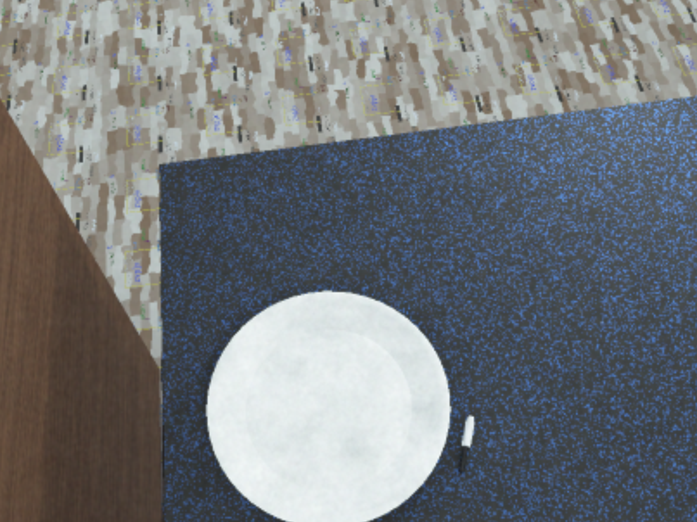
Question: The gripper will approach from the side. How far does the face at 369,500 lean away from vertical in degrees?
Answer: 65

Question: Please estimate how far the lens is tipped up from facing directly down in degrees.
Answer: 28

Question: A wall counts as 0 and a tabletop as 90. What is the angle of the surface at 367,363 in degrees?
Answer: 90

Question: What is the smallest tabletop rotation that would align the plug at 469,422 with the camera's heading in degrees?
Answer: 17

